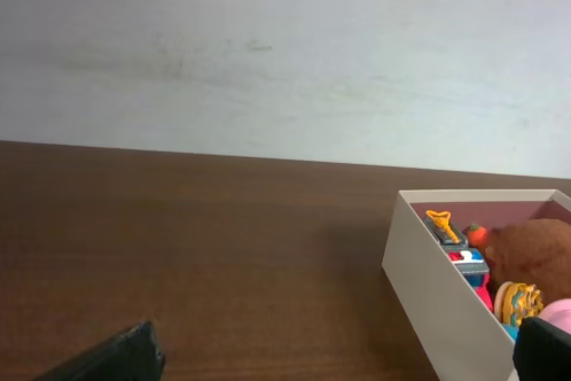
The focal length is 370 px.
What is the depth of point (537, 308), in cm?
31.3
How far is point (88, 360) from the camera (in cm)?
7.1
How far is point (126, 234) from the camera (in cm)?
39.5
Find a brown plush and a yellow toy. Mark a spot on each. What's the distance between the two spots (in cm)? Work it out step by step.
Brown plush: at (540, 253), depth ≈ 33.4 cm
Yellow toy: at (517, 304), depth ≈ 31.0 cm
Offset in the image plane ≈ 5.2 cm
Depth offset = 33.4 - 31.0 = 2.4 cm
Distance = sqrt(offset in the image plane^2 + depth offset^2) = sqrt(5.2^2 + 2.4^2) = 5.7 cm
